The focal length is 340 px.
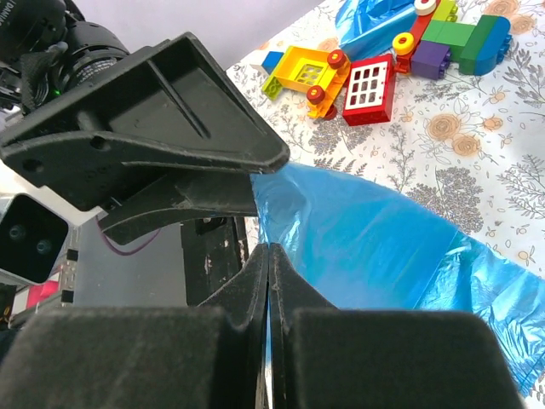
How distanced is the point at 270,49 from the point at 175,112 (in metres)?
0.61

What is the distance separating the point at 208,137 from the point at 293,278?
7.3 centimetres

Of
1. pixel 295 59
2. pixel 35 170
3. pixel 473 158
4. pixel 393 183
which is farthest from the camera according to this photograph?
pixel 295 59

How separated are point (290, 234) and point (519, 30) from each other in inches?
18.75

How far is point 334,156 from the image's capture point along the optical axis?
20.47 inches

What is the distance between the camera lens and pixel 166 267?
653 mm

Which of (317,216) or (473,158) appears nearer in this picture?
(317,216)

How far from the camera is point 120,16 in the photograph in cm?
65.7

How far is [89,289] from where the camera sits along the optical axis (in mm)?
779

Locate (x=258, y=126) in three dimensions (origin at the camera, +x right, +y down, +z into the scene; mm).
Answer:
(-6, -34, 138)

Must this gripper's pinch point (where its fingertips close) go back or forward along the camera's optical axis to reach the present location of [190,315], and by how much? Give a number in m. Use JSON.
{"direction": "back", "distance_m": 0.115}

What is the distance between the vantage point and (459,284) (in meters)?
0.37

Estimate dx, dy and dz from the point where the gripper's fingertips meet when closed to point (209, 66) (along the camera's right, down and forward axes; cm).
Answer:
(-2.7, -8.3, 0.1)

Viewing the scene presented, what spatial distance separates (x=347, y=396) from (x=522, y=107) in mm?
488

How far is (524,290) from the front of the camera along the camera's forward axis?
0.34m

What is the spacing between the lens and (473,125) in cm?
41.9

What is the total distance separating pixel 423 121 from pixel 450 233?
0.17 metres

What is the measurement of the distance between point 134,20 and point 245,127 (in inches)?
26.95

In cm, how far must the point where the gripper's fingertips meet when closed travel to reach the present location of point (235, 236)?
44.5

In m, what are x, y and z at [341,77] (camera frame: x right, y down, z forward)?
(0.110, -0.207, 0.531)

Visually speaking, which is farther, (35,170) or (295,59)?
(295,59)

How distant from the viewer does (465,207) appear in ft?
1.29

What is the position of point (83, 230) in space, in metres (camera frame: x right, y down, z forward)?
(-0.502, 0.059, 0.882)

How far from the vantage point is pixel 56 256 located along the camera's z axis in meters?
0.20

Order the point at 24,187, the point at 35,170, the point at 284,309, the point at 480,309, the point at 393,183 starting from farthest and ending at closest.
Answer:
1. the point at 393,183
2. the point at 480,309
3. the point at 24,187
4. the point at 35,170
5. the point at 284,309

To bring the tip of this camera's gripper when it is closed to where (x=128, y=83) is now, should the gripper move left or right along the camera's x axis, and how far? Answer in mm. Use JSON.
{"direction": "left", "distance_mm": 65}
